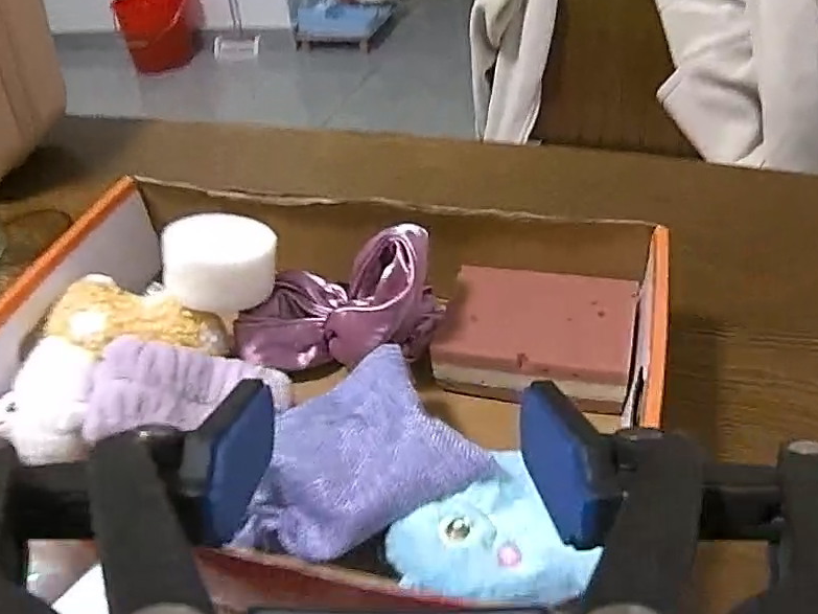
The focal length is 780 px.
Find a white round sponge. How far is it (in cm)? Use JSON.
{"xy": [220, 260], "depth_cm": 38.7}
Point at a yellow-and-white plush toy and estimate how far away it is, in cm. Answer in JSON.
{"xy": [126, 313], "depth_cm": 39.1}
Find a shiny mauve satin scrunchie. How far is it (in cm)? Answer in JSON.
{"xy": [367, 308], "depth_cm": 38.0}
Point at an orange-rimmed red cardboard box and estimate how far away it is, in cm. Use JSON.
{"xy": [654, 297], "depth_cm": 34.2}
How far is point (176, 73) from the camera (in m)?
2.88
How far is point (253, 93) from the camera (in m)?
2.64
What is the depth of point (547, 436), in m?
0.12
